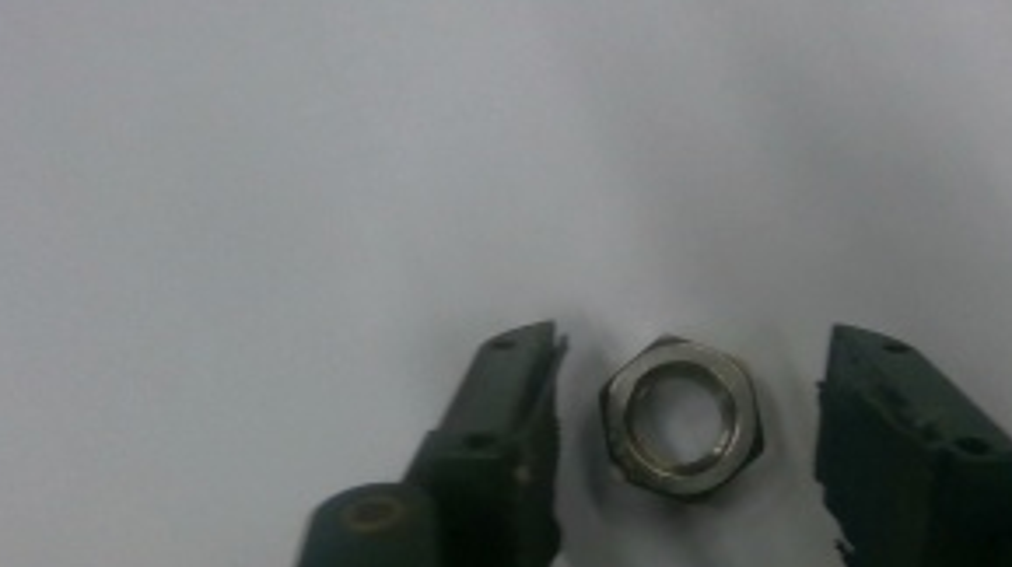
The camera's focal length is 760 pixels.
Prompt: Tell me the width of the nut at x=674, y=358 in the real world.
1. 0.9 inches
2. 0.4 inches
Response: 1.

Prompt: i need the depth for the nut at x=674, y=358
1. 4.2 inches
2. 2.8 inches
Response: 1.

